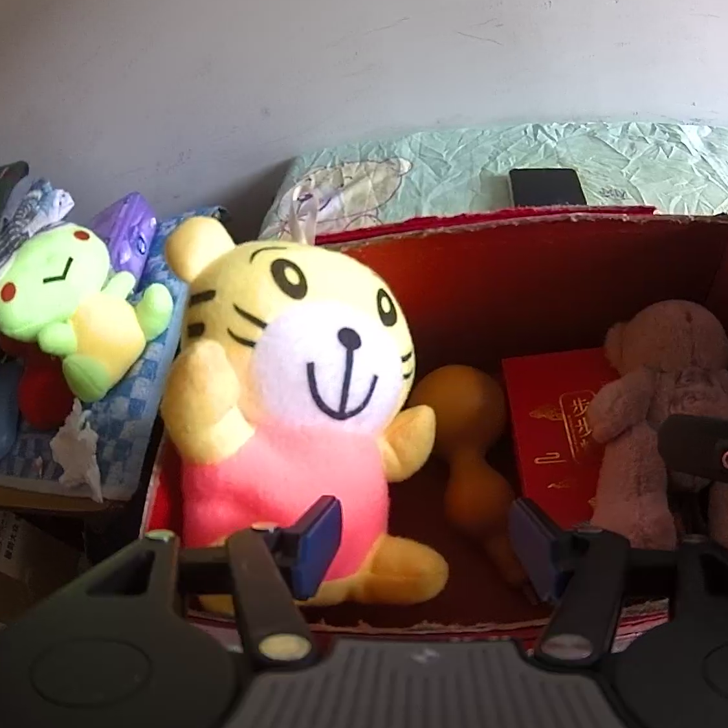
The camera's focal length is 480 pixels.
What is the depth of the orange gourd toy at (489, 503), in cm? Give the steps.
Actual size ≈ 12.5 cm
Edges: (447, 365), (514, 585)
Apparent size = sqrt((514 - 447)^2 + (585 - 365)^2) = 230 px
Distance from the camera = focal length * actual size / apparent size = 480 * 12.5 / 230 = 26.1 cm
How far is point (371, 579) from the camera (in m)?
0.199
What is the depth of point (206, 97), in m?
0.502
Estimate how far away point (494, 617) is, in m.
0.235
